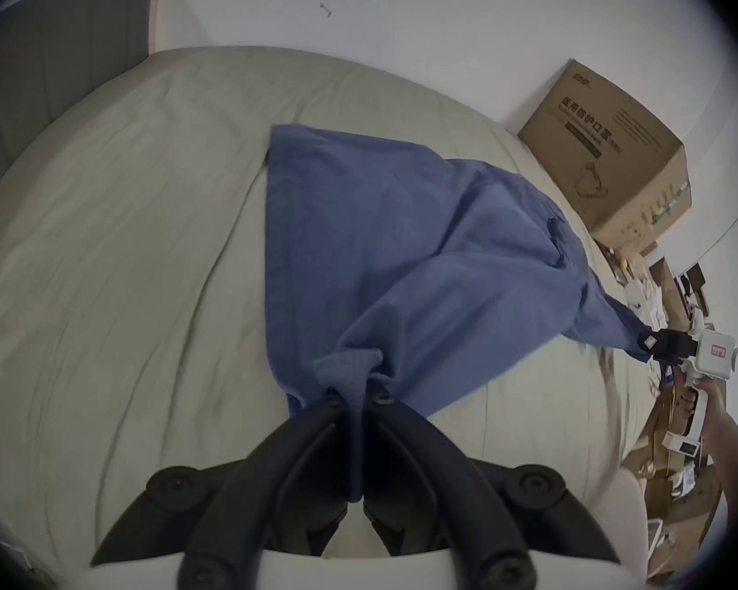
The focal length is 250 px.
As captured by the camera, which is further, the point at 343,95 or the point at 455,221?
the point at 343,95

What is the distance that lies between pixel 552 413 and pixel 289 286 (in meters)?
0.29

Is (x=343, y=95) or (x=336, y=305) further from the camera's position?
(x=343, y=95)

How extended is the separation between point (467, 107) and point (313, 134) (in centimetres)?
82.5

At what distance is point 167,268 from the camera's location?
0.14m

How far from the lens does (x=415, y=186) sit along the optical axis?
10.53 inches

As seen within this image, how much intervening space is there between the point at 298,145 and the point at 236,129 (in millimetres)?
91

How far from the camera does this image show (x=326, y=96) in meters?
0.35

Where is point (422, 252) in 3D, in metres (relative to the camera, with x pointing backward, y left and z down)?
(-0.227, -0.049, -0.039)

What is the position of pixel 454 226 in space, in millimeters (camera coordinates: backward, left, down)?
(-261, -94, -75)

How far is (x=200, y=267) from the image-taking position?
5.99 inches

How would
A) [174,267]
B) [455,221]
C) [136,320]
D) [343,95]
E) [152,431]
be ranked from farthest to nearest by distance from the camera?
[343,95], [455,221], [174,267], [136,320], [152,431]

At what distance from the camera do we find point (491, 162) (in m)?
0.46

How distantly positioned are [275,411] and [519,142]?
1.14m

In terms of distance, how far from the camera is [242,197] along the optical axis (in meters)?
0.19

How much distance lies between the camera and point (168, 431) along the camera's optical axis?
99 mm

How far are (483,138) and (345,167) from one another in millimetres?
539

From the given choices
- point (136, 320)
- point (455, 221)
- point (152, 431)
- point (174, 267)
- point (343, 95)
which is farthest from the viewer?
point (343, 95)

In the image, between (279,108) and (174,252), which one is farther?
(279,108)

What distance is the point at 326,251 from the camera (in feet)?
0.63

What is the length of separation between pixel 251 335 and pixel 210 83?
47.2cm

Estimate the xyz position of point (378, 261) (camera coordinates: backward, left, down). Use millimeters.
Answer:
(-207, -8, -28)

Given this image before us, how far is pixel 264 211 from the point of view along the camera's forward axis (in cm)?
19.5
